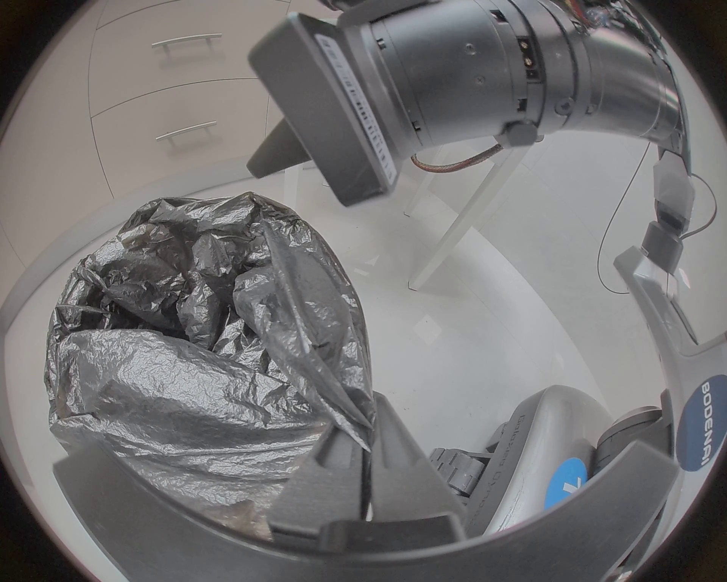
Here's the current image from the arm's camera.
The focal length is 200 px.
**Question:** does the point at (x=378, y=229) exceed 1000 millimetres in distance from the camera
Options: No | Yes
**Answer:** No

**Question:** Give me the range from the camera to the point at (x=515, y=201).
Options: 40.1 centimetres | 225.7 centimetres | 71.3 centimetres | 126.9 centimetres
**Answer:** 71.3 centimetres

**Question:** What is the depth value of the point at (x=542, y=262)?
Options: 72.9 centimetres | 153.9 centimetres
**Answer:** 72.9 centimetres

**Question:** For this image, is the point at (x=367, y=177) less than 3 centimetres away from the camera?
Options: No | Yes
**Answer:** No

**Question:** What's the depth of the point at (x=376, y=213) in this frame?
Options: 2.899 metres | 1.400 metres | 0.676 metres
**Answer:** 0.676 metres

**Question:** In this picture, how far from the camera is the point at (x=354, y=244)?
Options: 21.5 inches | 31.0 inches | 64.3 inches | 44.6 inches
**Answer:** 21.5 inches

